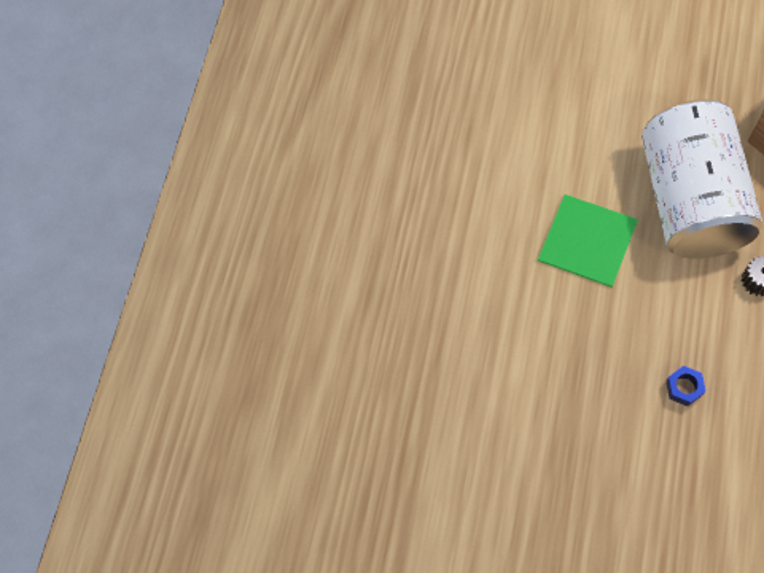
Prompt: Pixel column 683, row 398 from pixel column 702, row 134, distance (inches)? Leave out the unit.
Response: 8.1

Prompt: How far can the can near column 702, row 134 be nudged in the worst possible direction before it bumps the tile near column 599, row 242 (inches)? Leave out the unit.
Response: 0.8

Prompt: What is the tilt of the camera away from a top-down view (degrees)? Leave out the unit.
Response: 22

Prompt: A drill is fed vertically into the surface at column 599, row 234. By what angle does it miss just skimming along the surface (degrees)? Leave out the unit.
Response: 90

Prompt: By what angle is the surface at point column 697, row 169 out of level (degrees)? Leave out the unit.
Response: 17

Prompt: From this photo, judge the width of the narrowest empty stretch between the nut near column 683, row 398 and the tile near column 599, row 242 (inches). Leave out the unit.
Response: 3.4

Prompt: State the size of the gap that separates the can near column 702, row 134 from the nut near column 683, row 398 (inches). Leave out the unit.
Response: 3.6

